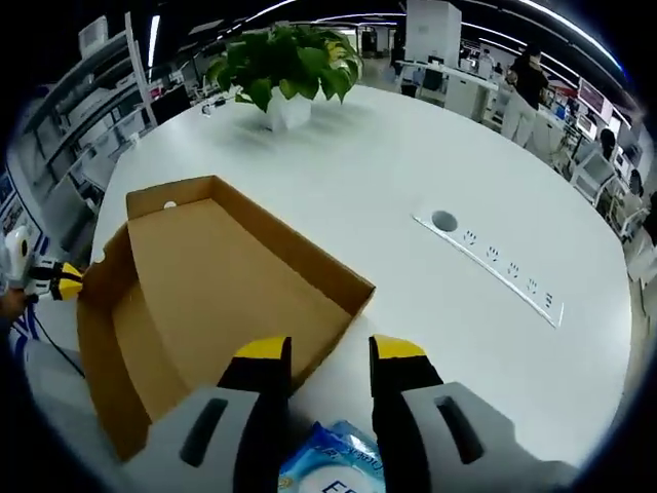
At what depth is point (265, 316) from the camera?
0.540ft

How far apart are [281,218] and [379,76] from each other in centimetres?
528.6

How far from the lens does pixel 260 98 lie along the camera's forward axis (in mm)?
334

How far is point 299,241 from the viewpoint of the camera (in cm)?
21.1

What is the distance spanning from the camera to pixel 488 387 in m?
0.140

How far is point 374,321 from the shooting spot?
204mm

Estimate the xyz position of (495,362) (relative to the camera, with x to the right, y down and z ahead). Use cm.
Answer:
(17.9, 12.9, 15.5)

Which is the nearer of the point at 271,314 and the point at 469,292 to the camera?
the point at 271,314

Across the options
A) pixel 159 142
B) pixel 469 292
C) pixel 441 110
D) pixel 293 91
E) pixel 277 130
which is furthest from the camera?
pixel 159 142

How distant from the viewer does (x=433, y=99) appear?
9.343ft

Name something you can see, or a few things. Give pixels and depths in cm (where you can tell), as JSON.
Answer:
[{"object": "blue soft pack", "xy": [334, 467]}, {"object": "box", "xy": [221, 298], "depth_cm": 16.3}]

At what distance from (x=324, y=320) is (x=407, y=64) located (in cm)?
341.8

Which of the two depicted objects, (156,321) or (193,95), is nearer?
(156,321)

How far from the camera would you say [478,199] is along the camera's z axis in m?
0.301

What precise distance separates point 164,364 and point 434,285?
0.265 metres

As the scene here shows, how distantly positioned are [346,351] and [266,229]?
155 millimetres

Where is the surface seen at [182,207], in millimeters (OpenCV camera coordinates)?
(-214, -50, 258)

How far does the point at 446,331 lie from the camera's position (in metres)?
0.188
